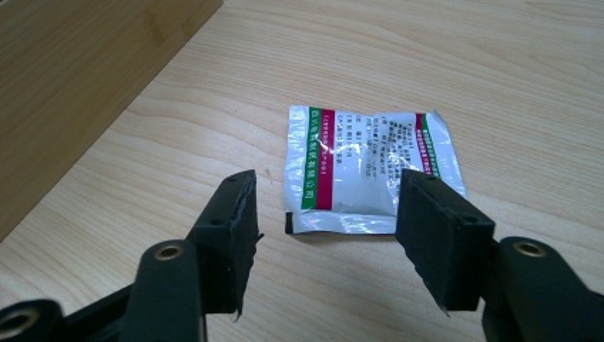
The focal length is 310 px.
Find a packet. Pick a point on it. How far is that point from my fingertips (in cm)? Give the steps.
Where the fingertips would meet: pixel (326, 188), depth ~ 11.2 cm
Packet: pixel (351, 148), depth ~ 14.7 cm
Ahead = object depth - fingertip depth = 14.7 - 11.2 = 3.5 cm
Right of the fingertips ~ 1.5 cm
Down from the fingertips ~ -1.7 cm
Total distance = sqrt(ahead**2 + right**2 + down**2) = sqrt(3.5**2 + 1.5**2 + (-1.7)**2) = 4.2 cm
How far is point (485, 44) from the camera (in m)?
0.194
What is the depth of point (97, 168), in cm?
17.1
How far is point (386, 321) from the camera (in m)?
0.119
